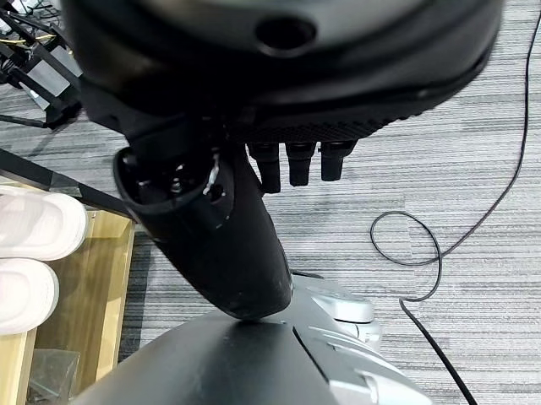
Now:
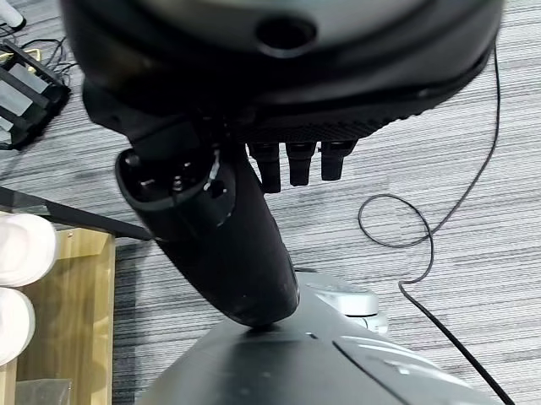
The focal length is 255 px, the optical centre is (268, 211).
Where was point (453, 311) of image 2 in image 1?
[455, 336]
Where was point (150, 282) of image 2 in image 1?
[162, 269]
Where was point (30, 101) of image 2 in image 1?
[68, 83]
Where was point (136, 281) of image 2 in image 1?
[149, 267]
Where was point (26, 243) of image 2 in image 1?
[59, 221]
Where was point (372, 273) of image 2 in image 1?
[378, 288]
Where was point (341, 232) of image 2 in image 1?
[351, 244]
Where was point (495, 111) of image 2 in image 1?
[521, 142]
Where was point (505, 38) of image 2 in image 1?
[538, 69]
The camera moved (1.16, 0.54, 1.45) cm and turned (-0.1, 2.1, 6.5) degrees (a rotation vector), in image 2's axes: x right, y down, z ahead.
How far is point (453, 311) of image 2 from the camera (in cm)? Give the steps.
Same point in image 1: (455, 336)
Lens distortion: small
With the camera's turn undone = (455, 336) rotated by (0.1, -2.1, -6.5) degrees = (453, 311)
Disparity in x = 453 - 453 = 0 px, too small to triangulate
Depth ~ 46.2 cm
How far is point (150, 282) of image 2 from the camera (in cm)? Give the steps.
Same point in image 1: (162, 269)
Lens distortion: small
With the camera's turn undone = (162, 269) rotated by (0.1, -2.1, -6.5) degrees = (158, 282)
Disparity in x = 158 - 150 = 8 px, too small to triangulate
Depth ~ 56.2 cm
